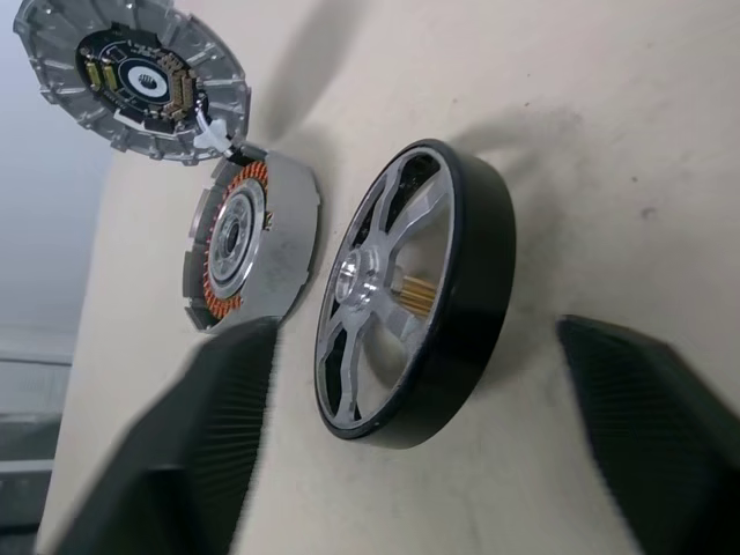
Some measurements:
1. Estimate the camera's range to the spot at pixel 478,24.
About 14.6 cm.
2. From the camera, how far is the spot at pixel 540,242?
About 11.6 cm.
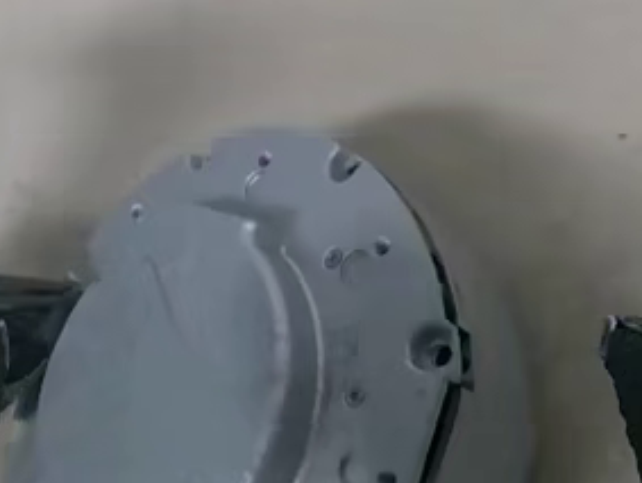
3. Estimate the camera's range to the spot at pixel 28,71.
About 26.9 cm.
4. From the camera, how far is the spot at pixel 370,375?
About 11.4 cm.
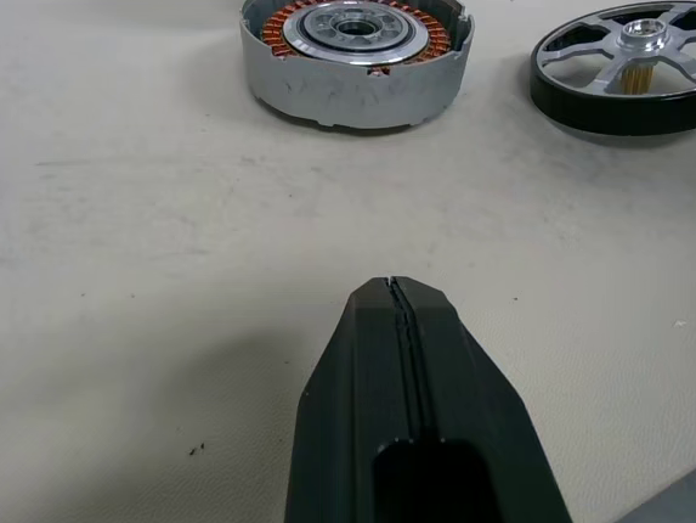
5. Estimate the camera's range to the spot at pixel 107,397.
About 11.2 cm.
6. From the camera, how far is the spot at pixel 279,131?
About 18.4 cm.
